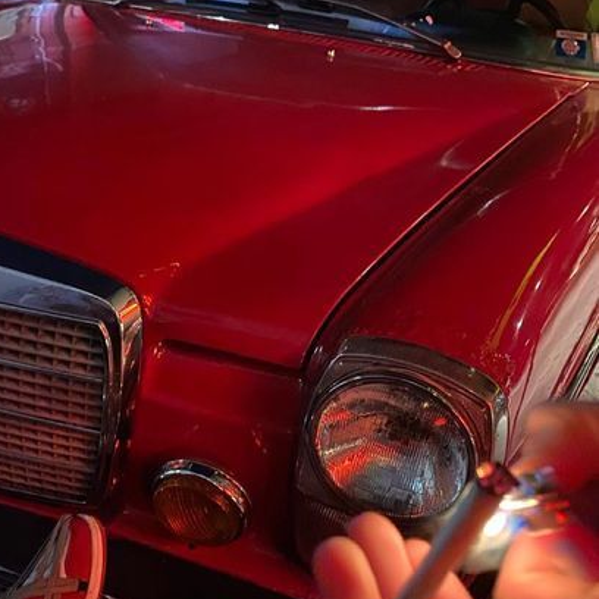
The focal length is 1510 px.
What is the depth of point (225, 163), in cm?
178.7
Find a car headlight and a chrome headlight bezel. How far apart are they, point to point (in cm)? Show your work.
Car headlight: pixel (391, 436), depth: about 149.7 cm
Chrome headlight bezel: pixel (400, 372), depth: about 146.8 cm
Difference across the image: about 6.3 cm
Depth difference = 149.7 - 146.8 = 2.9 cm
Distance = sqrt(difference across the image^2 + depth difference^2) = sqrt(6.3^2 + 2.9^2) = 6.9 cm
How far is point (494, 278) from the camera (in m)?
1.566
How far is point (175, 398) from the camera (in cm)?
163.5
